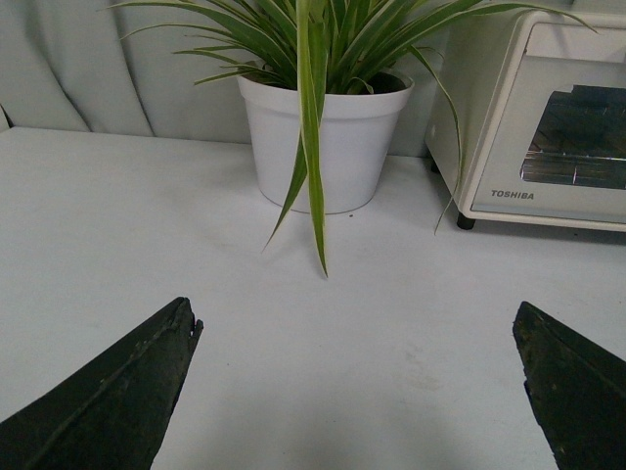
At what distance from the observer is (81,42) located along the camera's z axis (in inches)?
19.24

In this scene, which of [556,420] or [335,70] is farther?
[335,70]

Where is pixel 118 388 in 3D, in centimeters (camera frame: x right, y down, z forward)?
(-3.4, 2.6, 6.7)

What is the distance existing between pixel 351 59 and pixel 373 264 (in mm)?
190

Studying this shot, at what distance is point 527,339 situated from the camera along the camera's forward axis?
3.62 inches

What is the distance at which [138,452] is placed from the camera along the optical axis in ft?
0.25

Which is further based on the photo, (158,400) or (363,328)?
(363,328)

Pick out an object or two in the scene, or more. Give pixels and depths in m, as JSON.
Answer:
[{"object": "oven", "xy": [509, 148], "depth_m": 0.341}]

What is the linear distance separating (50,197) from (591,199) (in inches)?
21.78

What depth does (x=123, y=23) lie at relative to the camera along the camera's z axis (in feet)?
1.56

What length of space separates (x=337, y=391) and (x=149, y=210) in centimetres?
28.5

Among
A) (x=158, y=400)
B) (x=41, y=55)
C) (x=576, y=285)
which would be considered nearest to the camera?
(x=158, y=400)

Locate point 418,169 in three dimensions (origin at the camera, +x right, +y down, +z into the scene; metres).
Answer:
(0.145, -0.098, 0.537)

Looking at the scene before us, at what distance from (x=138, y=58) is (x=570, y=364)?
57.3cm

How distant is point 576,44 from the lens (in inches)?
11.20

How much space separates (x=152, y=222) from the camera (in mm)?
392

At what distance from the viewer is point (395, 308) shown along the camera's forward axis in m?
0.31

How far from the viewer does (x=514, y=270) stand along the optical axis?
14.24 inches
